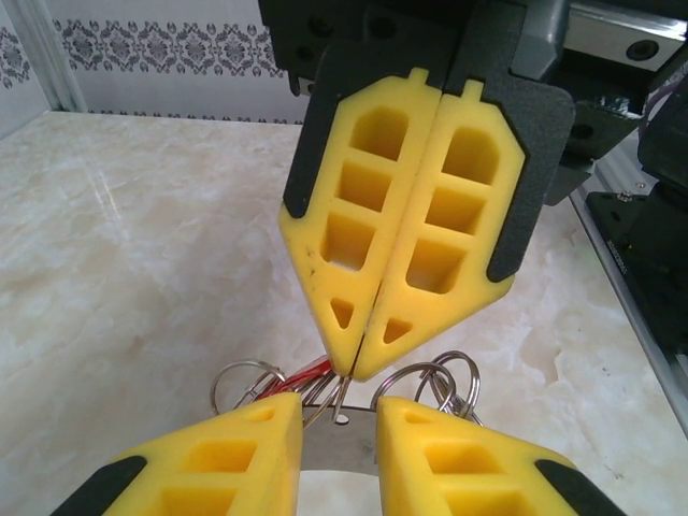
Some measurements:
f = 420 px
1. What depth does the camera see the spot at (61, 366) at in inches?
~11.4 inches
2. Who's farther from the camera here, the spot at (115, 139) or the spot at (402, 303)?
the spot at (115, 139)
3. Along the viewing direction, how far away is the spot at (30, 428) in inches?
~10.0 inches
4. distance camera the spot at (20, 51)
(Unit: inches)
~24.2 inches
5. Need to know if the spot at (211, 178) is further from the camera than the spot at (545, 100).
yep
